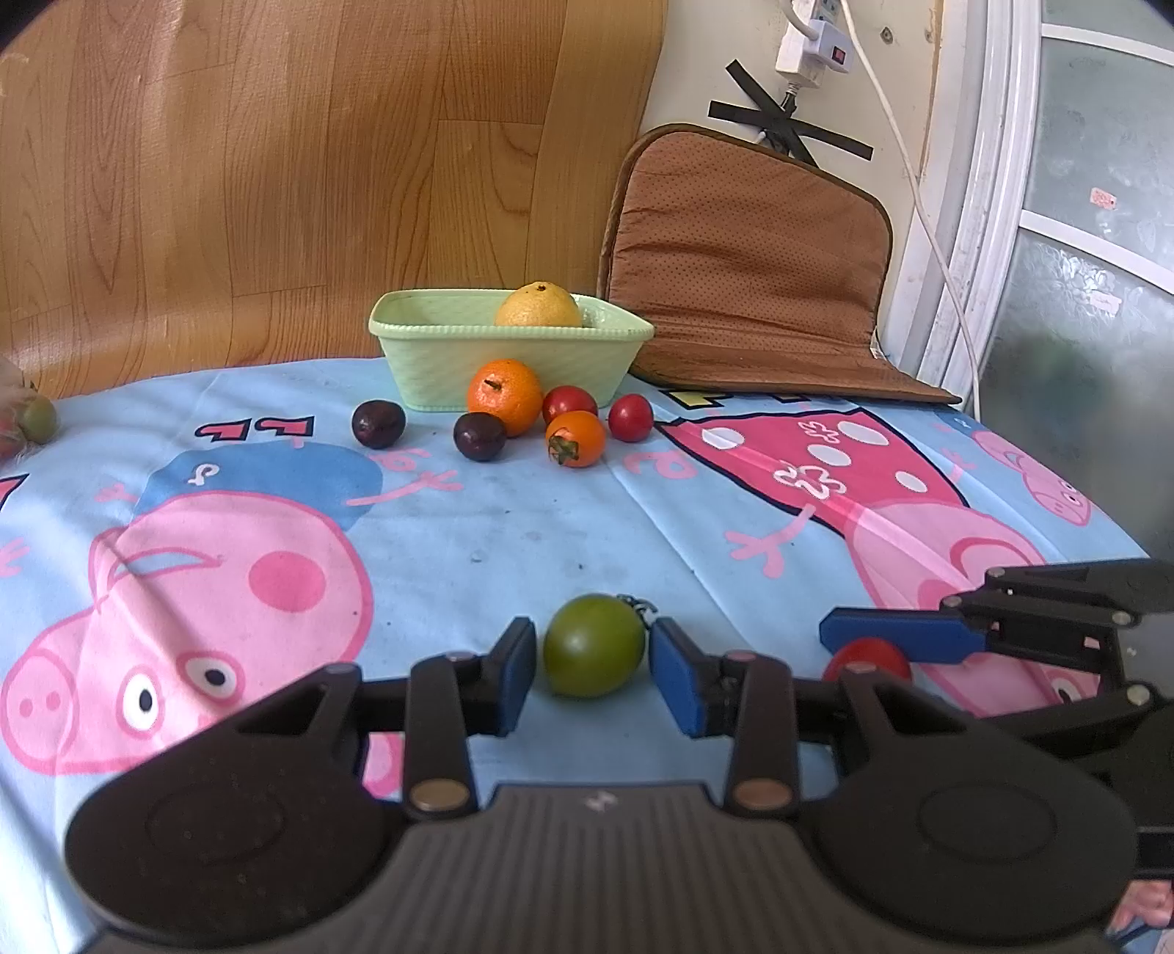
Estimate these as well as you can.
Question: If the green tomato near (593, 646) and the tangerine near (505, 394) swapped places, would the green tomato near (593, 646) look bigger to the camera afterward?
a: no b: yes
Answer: a

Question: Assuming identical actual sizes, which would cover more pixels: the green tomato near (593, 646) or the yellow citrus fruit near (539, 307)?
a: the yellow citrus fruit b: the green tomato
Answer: b

